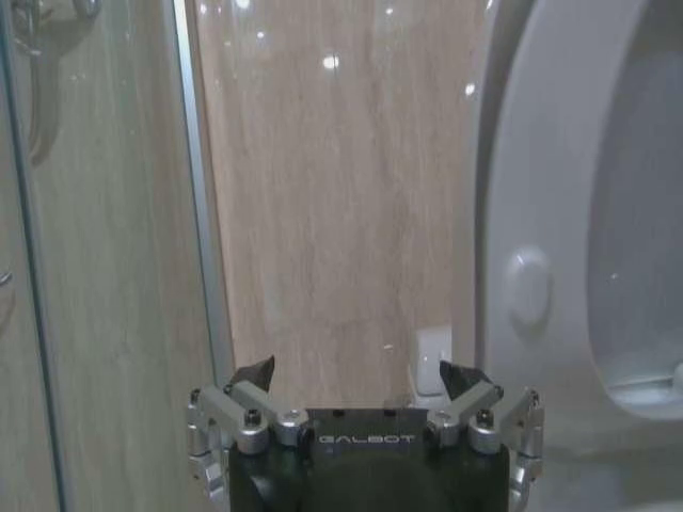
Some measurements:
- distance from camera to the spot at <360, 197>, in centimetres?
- Around 70.9 cm
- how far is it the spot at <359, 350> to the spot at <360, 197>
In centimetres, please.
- Around 23.5 cm
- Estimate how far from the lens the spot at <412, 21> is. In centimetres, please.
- Around 70.4 cm
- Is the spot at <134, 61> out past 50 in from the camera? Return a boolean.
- False
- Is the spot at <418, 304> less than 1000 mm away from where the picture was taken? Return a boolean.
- True
